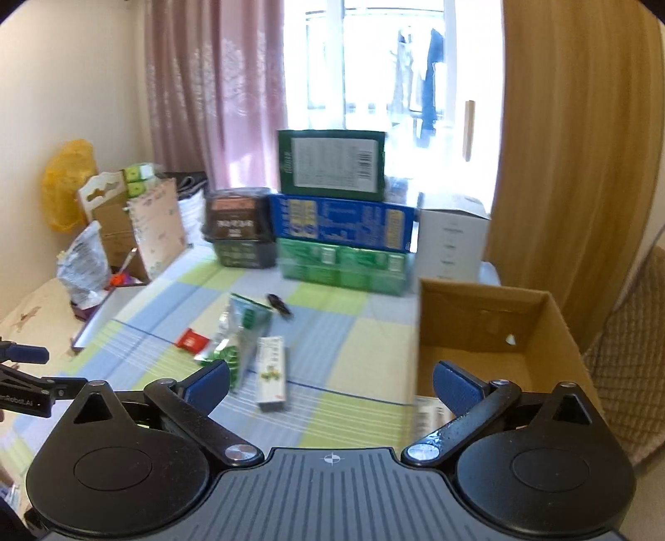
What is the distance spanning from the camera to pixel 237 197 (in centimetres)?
62.6

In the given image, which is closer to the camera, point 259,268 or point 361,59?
point 259,268

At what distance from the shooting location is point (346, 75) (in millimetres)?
1397

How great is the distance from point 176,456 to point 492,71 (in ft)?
2.811

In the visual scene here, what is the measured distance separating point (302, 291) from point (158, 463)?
1.940ft

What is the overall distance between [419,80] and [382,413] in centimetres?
202.0

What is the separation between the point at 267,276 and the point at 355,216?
0.828 feet

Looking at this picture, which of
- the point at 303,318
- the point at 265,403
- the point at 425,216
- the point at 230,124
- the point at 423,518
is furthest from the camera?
the point at 230,124

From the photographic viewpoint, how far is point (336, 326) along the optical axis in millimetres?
547

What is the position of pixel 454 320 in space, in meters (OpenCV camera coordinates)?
(0.187, 0.047, 0.451)

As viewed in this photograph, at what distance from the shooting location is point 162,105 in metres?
1.498

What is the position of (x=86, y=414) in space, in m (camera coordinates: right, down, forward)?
(-0.068, 0.034, 0.061)

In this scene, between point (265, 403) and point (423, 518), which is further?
point (265, 403)

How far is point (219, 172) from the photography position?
5.236 ft

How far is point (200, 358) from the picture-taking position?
1.418ft

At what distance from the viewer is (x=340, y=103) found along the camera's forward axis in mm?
1471

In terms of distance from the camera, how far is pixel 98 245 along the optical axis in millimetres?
1032
